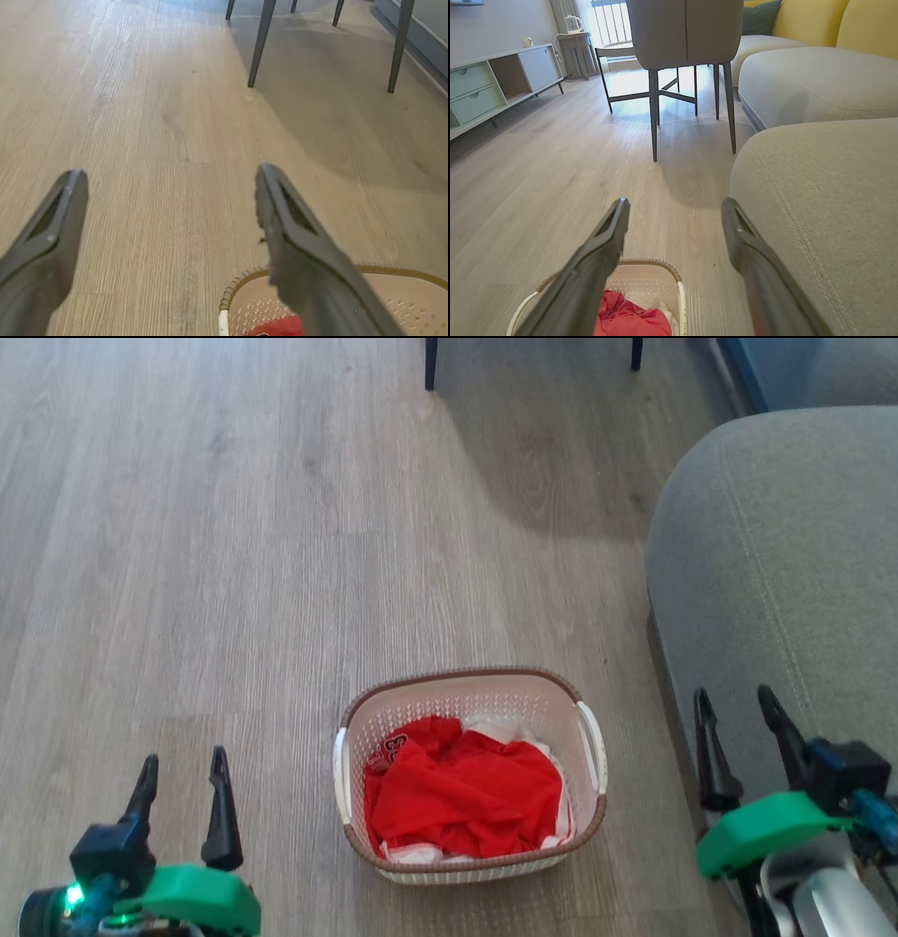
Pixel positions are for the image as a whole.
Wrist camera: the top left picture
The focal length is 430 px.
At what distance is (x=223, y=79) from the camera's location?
1160 mm

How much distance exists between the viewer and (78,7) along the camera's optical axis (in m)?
1.446

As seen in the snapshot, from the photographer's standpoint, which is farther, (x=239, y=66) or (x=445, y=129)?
(x=239, y=66)

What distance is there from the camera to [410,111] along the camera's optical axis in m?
1.130

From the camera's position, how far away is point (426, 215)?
841mm

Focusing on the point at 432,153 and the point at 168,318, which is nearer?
the point at 168,318

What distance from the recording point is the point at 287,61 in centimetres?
127.2

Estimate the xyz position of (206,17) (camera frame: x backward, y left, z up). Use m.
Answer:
(-1.473, 0.066, 0.544)

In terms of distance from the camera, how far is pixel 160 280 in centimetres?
66.6

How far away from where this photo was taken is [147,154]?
0.881 metres

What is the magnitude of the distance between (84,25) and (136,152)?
0.694 meters

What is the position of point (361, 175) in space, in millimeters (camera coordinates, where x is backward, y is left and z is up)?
(-911, -282, -11)

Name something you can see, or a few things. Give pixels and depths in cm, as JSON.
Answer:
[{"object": "basket", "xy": [437, 335], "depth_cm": 54.3}]

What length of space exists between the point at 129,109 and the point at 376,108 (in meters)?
0.637

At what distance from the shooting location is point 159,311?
24.65 inches

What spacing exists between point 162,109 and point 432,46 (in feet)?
2.783

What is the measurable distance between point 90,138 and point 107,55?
39.9 cm
